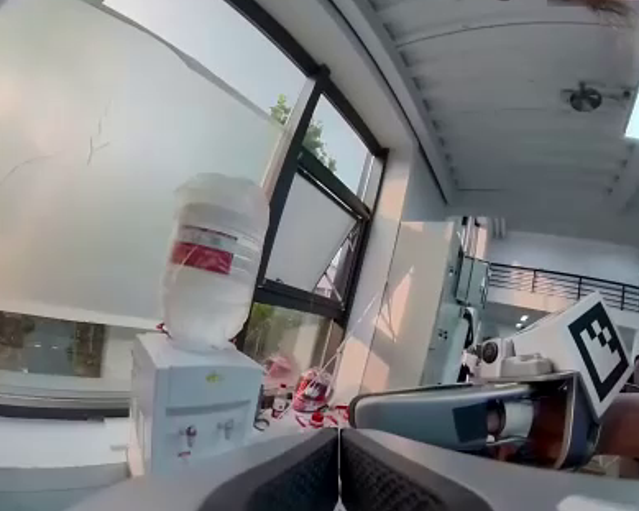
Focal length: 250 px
Is the point at (519, 278) less than 2.3 m from the camera? Write 1 for yes and 0 for no.
0
Is the point at (311, 316) less than 5 m from the camera? Write 1 for yes and 0 for no.
1
Is the point at (450, 439) less than 0.06 m from the camera? Write 1 for yes and 0 for no.
0
Is the point at (301, 135) less than 2.4 m from the camera? Write 1 for yes and 0 for no.
1
Is the point at (296, 91) less than 3 m from the camera? Write 1 for yes and 0 for no.
1
